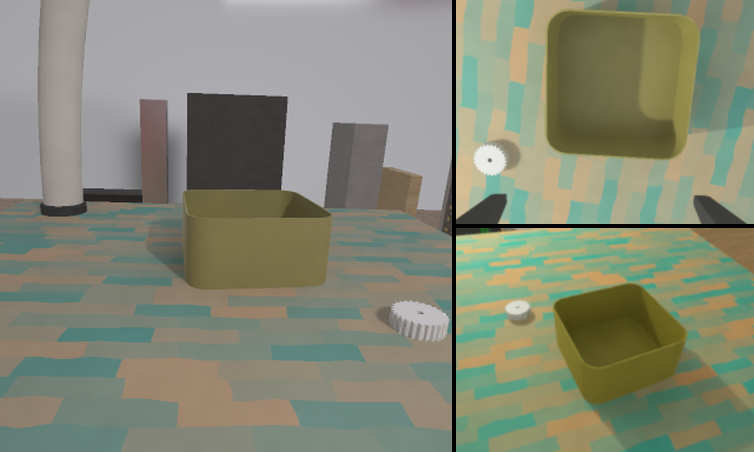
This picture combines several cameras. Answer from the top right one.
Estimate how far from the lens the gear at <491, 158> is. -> Its depth is about 495 mm.
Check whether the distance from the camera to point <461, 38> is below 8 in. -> Nope
